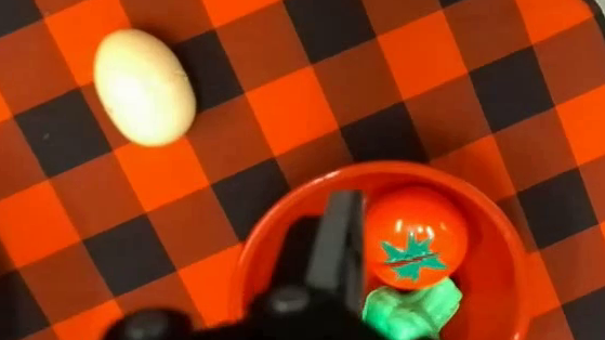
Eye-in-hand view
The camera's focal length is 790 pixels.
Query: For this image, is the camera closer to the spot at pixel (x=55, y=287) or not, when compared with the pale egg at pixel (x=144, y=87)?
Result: no
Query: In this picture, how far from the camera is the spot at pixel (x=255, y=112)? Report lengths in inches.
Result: 18.0 inches
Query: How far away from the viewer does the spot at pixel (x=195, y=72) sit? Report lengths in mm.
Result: 453 millimeters
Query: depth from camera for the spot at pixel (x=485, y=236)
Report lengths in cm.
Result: 44.3 centimeters
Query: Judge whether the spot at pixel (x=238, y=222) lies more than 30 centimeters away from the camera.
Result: yes
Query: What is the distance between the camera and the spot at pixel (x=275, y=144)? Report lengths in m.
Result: 0.462 meters
